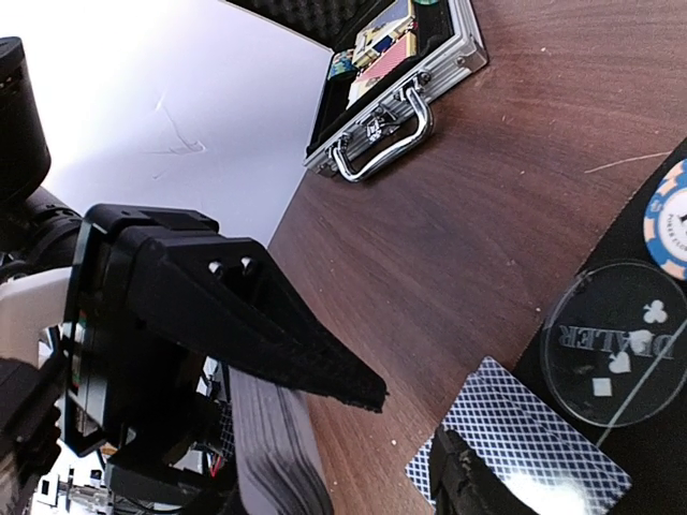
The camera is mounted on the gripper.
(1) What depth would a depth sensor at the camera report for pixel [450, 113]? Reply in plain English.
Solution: It's roughly 24.1 cm from the lens.
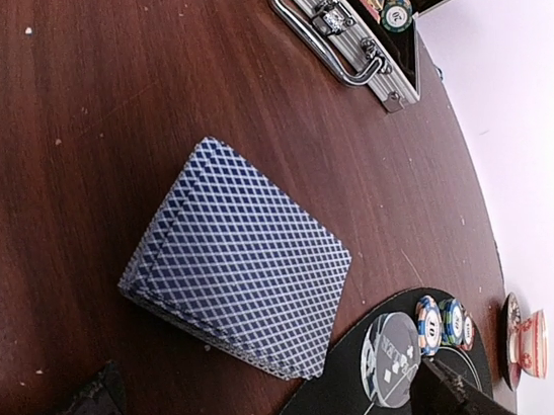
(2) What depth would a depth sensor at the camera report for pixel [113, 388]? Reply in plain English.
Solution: It's roughly 8.4 cm from the lens.
